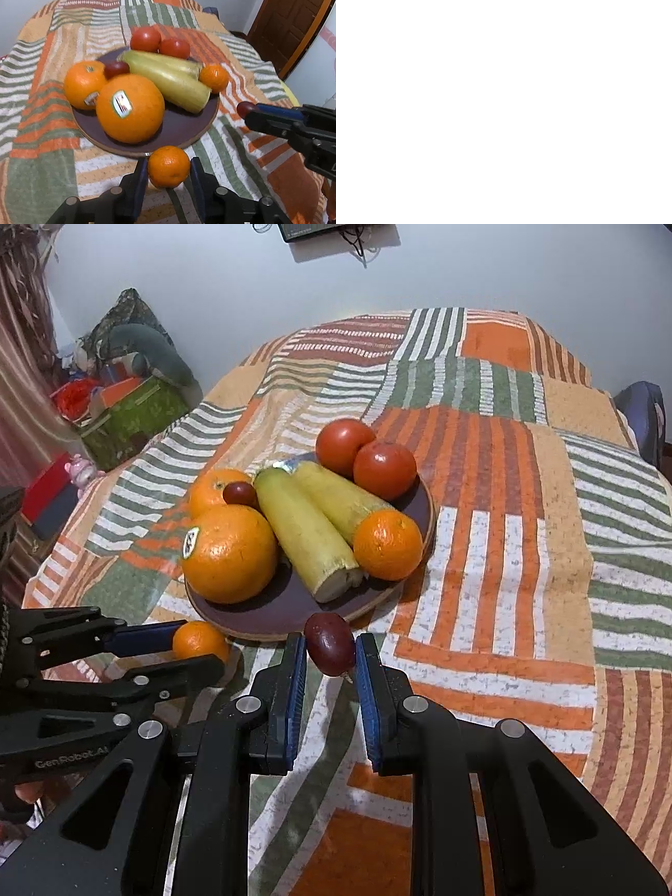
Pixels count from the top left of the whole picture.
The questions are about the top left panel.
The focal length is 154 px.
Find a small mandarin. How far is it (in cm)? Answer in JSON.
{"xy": [169, 166], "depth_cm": 10.6}
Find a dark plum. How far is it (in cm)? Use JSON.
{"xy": [116, 69], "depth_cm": 14.0}
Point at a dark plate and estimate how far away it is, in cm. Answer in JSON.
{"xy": [185, 124], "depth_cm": 17.3}
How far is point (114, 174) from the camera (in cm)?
13.1
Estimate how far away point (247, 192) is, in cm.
13.5
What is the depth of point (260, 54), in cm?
165.7
